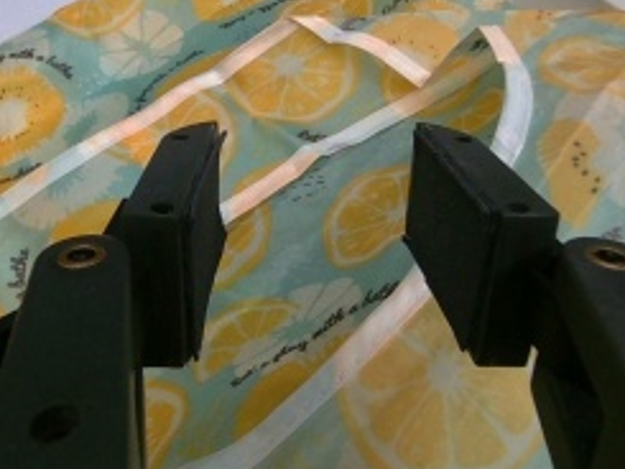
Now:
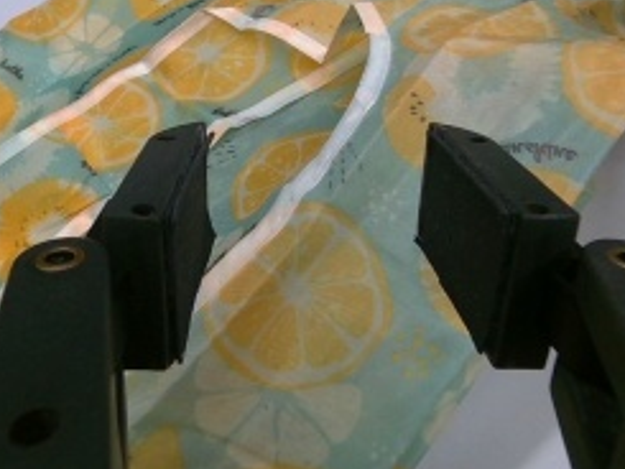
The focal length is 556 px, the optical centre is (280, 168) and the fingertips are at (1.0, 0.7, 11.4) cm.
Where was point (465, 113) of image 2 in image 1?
out of view
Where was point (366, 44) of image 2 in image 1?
[488, 73]
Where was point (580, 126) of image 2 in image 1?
out of view
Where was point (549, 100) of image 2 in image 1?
out of view
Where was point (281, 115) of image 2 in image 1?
[374, 144]
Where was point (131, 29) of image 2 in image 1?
[192, 30]
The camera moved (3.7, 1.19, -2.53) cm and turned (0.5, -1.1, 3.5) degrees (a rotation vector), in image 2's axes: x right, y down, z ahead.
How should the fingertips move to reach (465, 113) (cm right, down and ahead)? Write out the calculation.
Match in image 1: out of view, so can't triangulate
Depth: about 16.0 cm
Right of the camera = (x - centre x) * depth / focal length = (465 - 280) * 16.0 / 556 = 5.3 cm
Down from the camera = (y - centre y) * depth / focal length = (113 - 168) * 16.0 / 556 = -1.6 cm
From the fingertips = (right, down, depth) - fingertips = (5.3, -1.6, 16.0) - (1.0, 0.7, 11.4) = (4.3, -2.3, 4.6) cm
Between the fingers? no
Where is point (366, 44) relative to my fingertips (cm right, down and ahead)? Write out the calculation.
Match in image 1: (488, 73)
Lens distortion: small
Corrected for the turn = (488, 73) rotated by (-0.5, 1.1, -3.5) degrees = (494, 64)
Parallax in x = 494 - 366 = 128 px
Pixels from centre = 494 - 280 = 214 px
Depth = (focal length * move right - pixels from centre * move ahead) / parallax = (556 * 3.7 - 214 * (-2.53)) / 128 = (2057.2 - (-541.42)) / 128 = 2598.62 / 128 = 20.3 cm
Right of the camera = (x - centre x) * depth / focal length = (366 - 280) * 20.3 / 556 = 3.1 cm
Down from the camera = (y - centre y) * depth / focal length = (44 - 168) * 20.3 / 556 = -4.5 cm
From the fingertips = (right, down, depth) - fingertips = (3.1, -4.5, 20.3) - (1.0, 0.7, 11.4) = (2.1, -5.2, 8.9) cm
Between the fingers? no
